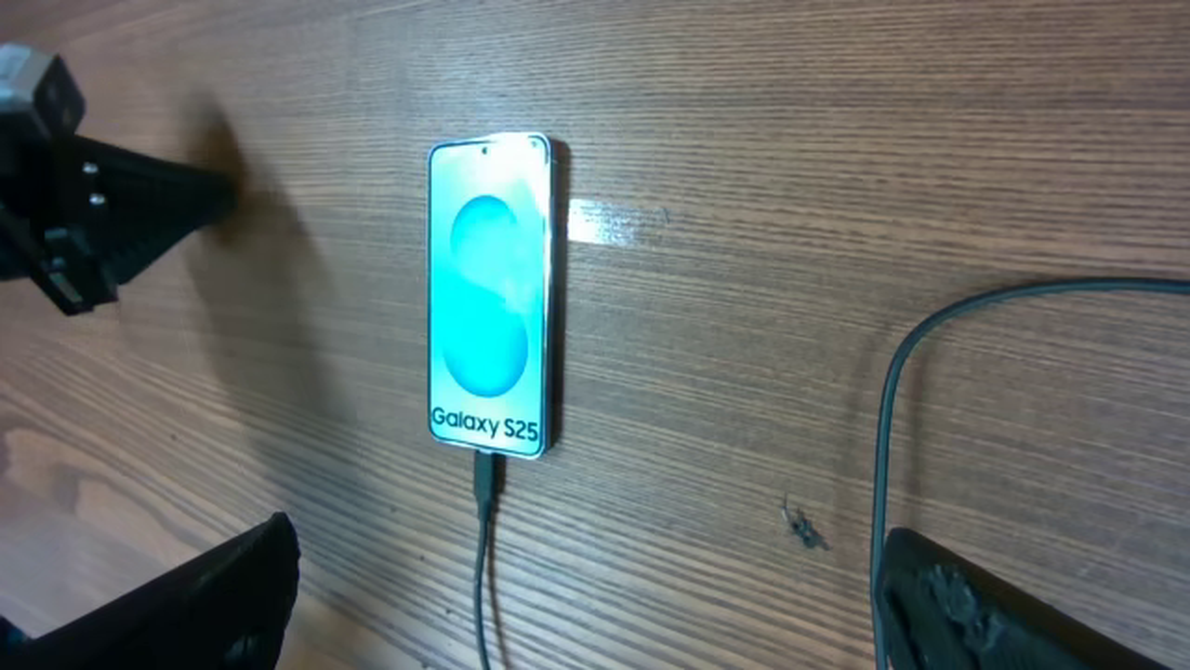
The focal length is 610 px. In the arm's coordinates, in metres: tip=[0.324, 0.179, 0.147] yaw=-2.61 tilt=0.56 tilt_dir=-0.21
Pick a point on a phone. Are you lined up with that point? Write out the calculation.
Phone: pixel (489, 216)
Where the gripper would land: (760, 402)
Offset right in the image ≈ -0.122 m
Offset up in the image ≈ 0.078 m
Image right, in the arm's axes = (cos(yaw), sin(yaw)) = (cos(-2.61), sin(-2.61)) = (-0.862, -0.507)
Image up, in the arm's axes = (-sin(yaw), cos(yaw)) = (0.507, -0.862)
Move = offset right × image right + offset up × image up = -0.122 × (-0.862, -0.507) + 0.078 × (0.507, -0.862) = (0.145, -0.005) m
New position = tip + move = (0.324, 0.179) + (0.145, -0.005) = (0.469, 0.174) m
Length of the move = √(0.145² + (-0.005)²) = 0.145 m
Lined up (within 0.02 m)? 0.145 ≥ 0.02, so no
